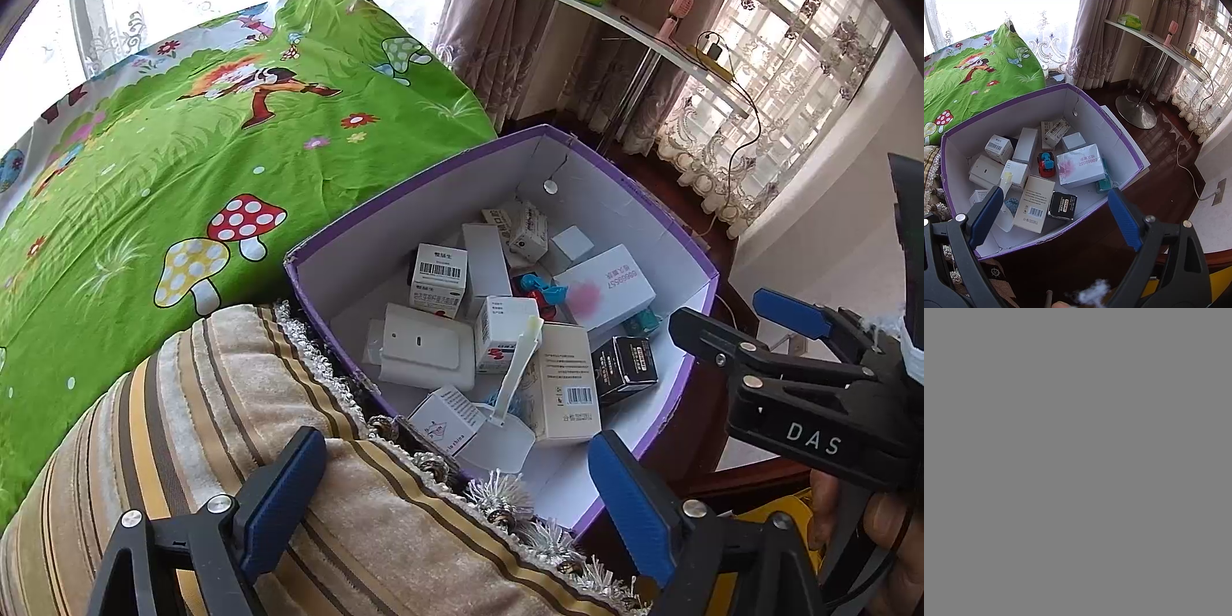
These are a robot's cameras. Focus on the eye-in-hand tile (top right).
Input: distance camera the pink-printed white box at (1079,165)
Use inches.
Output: 10.8 inches, roughly.
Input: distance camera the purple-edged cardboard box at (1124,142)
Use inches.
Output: 9.5 inches, roughly.
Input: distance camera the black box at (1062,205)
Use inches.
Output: 8.0 inches, roughly.
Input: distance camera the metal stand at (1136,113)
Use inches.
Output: 44.1 inches, roughly.
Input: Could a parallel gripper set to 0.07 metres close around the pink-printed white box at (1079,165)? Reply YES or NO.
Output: NO
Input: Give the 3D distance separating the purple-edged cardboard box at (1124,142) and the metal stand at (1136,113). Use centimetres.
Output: Just about 109.7 centimetres.
